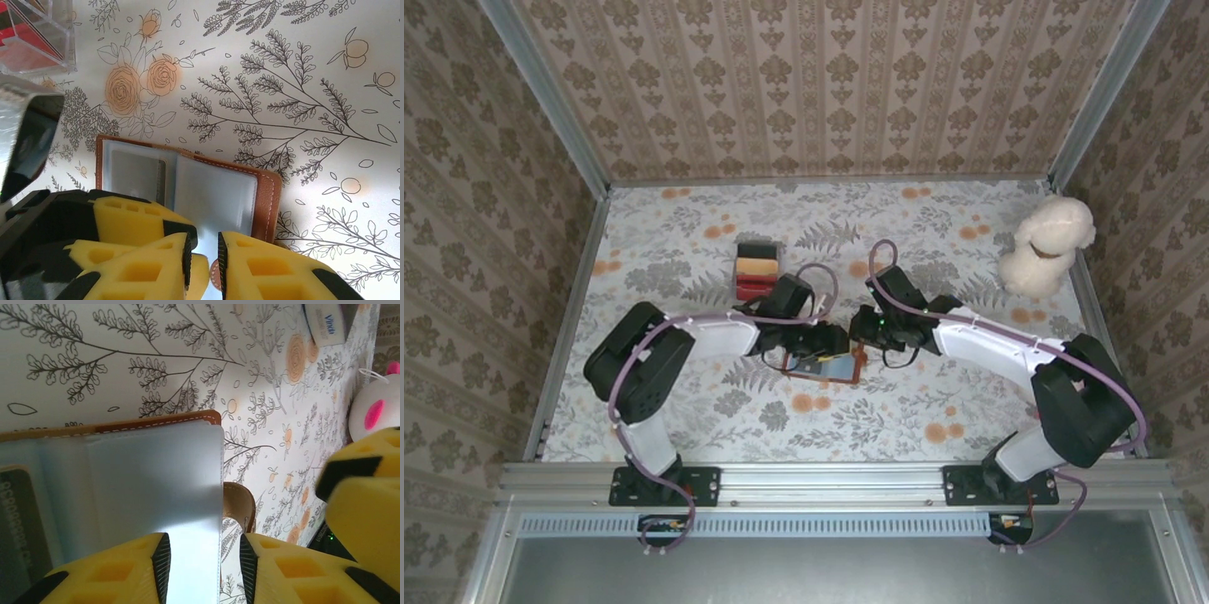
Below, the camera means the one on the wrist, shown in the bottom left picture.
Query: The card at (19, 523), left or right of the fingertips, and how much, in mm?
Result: 54 millimeters to the left
